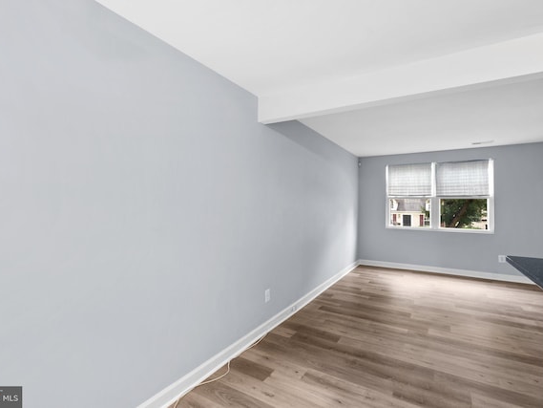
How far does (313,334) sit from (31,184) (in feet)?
9.04

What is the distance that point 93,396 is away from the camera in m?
1.49

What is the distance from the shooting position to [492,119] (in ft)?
12.1

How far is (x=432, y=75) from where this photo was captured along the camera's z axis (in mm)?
2164

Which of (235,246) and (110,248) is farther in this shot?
(235,246)

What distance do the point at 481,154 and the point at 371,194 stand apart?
2.05 metres

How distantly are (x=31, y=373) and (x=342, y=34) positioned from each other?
2543 mm

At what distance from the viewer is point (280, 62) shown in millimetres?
2205

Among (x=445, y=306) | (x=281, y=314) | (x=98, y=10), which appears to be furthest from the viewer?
(x=445, y=306)

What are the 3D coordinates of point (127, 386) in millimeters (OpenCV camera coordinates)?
(-876, 1103, 1663)

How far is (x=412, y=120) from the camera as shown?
3.73 m

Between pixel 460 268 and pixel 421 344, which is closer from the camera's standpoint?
pixel 421 344

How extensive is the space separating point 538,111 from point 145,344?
4.67m

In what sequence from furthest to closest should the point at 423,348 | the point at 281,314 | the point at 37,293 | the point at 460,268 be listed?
the point at 460,268 → the point at 281,314 → the point at 423,348 → the point at 37,293

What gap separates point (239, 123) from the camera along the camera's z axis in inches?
101

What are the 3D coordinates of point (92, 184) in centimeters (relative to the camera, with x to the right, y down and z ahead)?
(-97, -10, 148)

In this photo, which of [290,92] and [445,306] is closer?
[290,92]

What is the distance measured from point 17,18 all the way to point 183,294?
178cm

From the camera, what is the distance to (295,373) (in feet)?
7.55

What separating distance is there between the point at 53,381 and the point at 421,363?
2.68 m

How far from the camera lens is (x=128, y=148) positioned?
1.66 metres

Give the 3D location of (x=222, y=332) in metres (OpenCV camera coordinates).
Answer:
(-0.43, 1.12, 2.41)

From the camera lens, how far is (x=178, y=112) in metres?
1.99
